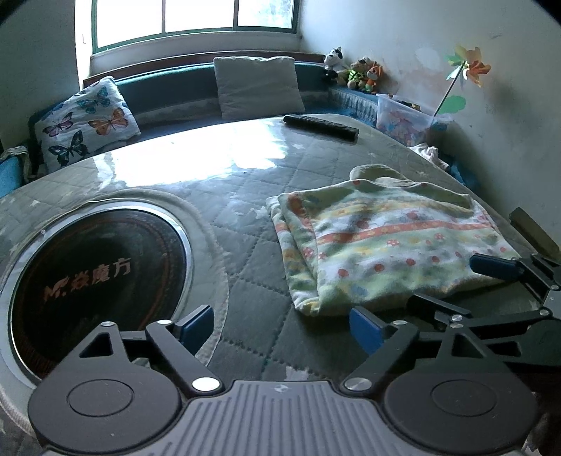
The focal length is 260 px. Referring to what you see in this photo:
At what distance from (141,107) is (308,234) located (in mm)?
1710

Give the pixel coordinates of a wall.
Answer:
(508,140)

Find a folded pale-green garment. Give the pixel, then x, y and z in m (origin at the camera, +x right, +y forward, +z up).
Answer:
(385, 245), at (0.097, 0.232, 0.001)

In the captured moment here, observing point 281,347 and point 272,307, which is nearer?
point 281,347

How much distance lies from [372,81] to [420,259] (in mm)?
1894

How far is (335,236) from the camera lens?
239 millimetres

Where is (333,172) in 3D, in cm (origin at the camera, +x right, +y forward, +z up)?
(7.5, 37.4, 11.0)

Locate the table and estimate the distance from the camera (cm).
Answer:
(245, 196), 31.5 cm

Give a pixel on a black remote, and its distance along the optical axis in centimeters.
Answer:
(320, 126), 50.8 centimeters

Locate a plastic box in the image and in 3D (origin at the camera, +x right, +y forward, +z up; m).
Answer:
(403,119), at (0.697, 1.265, 0.736)

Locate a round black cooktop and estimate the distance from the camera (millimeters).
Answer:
(95, 280), 210 millimeters

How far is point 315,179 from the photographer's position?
0.36 metres

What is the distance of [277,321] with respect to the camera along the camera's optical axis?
0.20 metres

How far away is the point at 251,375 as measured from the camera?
6.46 inches

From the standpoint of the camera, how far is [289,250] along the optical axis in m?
0.23

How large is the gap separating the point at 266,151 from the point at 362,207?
0.22 m

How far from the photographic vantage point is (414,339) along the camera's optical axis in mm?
84

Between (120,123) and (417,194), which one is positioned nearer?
(417,194)

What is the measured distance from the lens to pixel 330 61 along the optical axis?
1.74m

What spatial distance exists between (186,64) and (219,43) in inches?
19.55

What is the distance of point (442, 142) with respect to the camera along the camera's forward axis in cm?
127.4

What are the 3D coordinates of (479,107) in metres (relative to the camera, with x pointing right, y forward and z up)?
(1.094, 0.980, 0.774)

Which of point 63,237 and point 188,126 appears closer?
point 63,237
